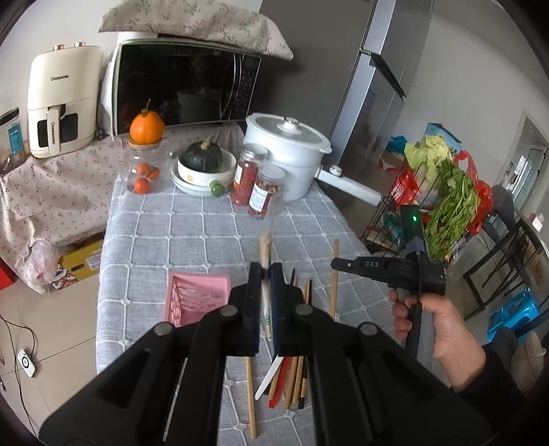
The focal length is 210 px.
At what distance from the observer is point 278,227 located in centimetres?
49.2

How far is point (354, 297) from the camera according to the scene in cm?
38.4

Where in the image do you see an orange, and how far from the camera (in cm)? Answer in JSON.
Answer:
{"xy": [146, 127], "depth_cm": 36.0}

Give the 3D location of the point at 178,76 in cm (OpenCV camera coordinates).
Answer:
(-22.7, -36.4, 42.7)

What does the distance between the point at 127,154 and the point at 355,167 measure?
90.6cm

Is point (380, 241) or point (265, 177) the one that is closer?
point (265, 177)

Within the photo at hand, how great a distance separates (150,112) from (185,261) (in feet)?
1.04

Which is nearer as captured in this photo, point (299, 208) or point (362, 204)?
point (299, 208)

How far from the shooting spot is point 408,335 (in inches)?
7.08

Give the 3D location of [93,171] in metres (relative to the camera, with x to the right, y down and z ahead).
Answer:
(-0.482, -0.125, 0.439)

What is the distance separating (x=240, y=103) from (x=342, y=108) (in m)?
0.34

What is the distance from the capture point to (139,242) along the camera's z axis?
351 millimetres

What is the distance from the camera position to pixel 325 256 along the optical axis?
459 millimetres

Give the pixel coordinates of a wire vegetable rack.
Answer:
(429, 199)

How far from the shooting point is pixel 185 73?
17.14 inches

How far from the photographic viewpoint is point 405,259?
0.21 metres

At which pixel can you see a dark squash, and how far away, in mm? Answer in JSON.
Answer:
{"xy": [202, 165], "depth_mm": 467}

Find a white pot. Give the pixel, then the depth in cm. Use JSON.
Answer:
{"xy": [288, 154], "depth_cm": 47.0}

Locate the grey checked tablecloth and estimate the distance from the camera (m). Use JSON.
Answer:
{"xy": [192, 226], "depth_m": 0.422}

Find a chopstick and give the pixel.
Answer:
(335, 278)

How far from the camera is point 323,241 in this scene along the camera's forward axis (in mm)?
494

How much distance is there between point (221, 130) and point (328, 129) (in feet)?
1.25

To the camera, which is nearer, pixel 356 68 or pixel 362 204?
pixel 356 68
